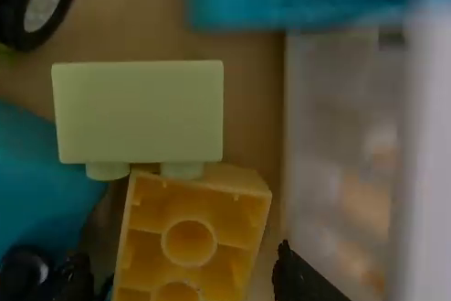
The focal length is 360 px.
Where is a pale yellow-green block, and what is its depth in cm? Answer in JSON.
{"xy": [138, 112], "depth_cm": 6.8}
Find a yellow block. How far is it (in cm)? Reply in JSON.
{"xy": [183, 263], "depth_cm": 8.2}
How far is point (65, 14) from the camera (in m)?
0.10
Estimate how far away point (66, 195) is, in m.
0.09
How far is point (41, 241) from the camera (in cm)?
9.0
